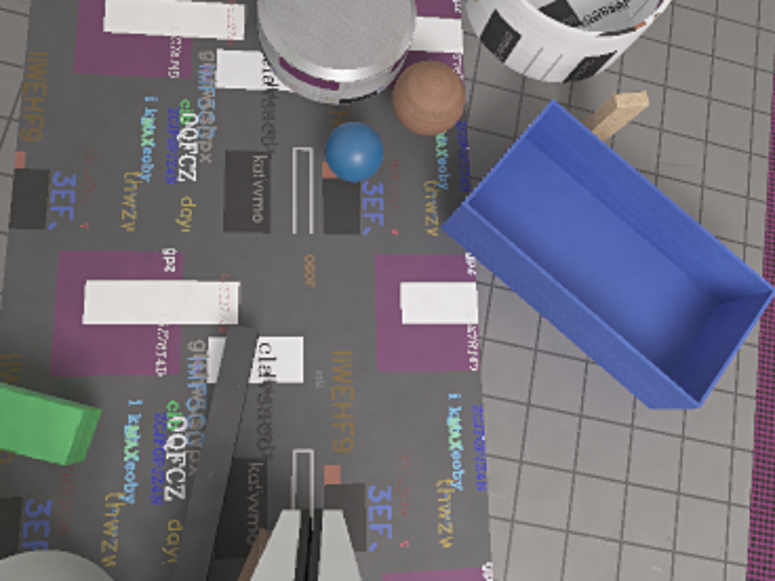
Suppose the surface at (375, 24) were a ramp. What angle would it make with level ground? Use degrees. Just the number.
0

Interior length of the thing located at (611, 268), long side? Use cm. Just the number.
14.8

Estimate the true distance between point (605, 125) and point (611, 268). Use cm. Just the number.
8.0

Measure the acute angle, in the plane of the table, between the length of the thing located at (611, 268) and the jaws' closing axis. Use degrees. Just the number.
40

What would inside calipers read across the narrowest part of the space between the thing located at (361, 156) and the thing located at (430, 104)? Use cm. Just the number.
1.6

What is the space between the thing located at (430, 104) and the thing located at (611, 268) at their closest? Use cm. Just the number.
3.1

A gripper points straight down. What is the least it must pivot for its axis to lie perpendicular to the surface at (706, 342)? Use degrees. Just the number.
89

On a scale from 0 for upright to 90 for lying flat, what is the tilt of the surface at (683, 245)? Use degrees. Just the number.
0

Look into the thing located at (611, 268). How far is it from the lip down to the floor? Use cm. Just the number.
4.2

